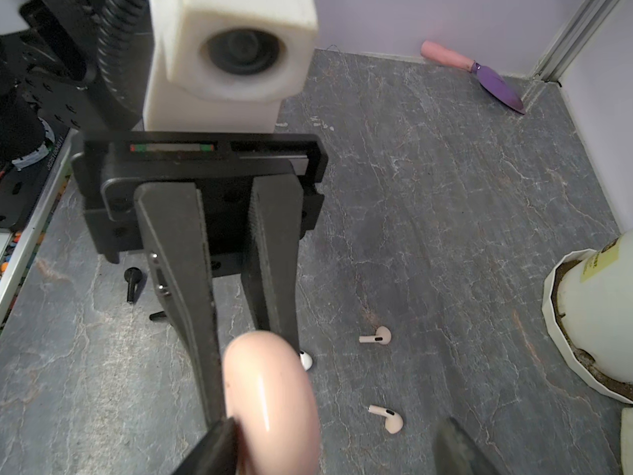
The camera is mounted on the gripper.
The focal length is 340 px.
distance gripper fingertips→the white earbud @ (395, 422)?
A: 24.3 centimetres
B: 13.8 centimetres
A
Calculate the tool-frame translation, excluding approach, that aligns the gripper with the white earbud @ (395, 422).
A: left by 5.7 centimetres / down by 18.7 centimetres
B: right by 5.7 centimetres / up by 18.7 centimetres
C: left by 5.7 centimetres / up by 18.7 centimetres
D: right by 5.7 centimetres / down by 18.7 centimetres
D
